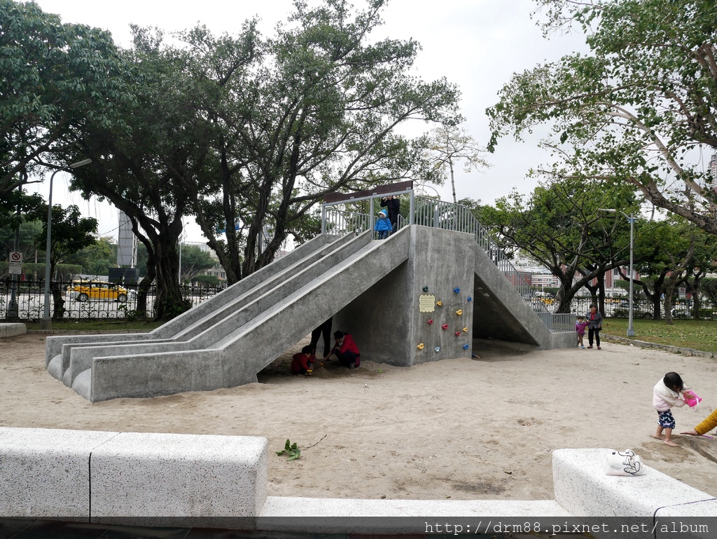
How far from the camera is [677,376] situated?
21.4ft

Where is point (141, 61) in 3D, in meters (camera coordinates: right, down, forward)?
(-7.48, -7.16, 17.20)

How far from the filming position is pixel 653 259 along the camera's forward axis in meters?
33.0

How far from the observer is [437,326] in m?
12.6

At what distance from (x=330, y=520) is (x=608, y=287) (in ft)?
282

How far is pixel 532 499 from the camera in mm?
4484

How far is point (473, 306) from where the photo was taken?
15.0 metres

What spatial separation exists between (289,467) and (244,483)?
69.8 inches

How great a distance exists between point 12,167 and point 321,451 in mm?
19087

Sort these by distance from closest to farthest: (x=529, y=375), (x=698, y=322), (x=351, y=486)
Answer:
(x=351, y=486)
(x=529, y=375)
(x=698, y=322)

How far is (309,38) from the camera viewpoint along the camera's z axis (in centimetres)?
1677

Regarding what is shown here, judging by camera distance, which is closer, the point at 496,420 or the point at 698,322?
the point at 496,420

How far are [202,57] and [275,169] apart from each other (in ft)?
14.4

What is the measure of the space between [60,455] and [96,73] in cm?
1390

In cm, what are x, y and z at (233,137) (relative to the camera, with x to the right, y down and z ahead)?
(-438, -464, 1753)

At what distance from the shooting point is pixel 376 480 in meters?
4.82

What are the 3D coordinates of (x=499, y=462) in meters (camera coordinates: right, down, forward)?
(1.55, 2.12, 5.51)

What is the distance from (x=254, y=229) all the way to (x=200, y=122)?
4.58 meters

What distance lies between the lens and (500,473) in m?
5.16

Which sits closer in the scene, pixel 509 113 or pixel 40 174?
pixel 509 113

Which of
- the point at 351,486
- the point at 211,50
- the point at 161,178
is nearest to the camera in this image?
the point at 351,486

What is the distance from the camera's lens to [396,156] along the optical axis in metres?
19.9

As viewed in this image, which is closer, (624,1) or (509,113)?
(624,1)
